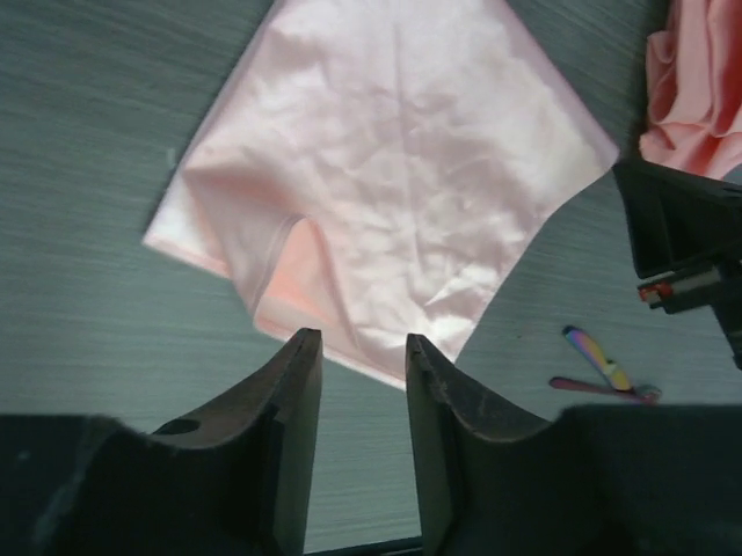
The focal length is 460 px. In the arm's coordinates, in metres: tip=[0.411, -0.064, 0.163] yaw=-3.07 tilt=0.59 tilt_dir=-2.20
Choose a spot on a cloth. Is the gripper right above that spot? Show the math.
Cloth: at (387, 147)
Where the gripper would land: (270, 220)
Error right in the picture ~ 0.081 m
Error up in the picture ~ 0.034 m
Picture right, in the arm's axes = (cos(yaw), sin(yaw)) = (cos(-3.07), sin(-3.07)) = (-0.997, -0.072)
Picture up, in the arm's axes = (-sin(yaw), cos(yaw)) = (0.072, -0.997)
Move = error right * picture right + error up * picture up = 0.081 * (-0.997, -0.072) + 0.034 * (0.072, -0.997) = (-0.078, -0.040) m
Target = tip + move = (0.411, -0.064) + (-0.078, -0.040) = (0.333, -0.104) m
Distance to move = sqrt((-0.078)**2 + (-0.040)**2) = 0.088 m
Lined up (within 0.02 m)? 0.088 >= 0.02, so no
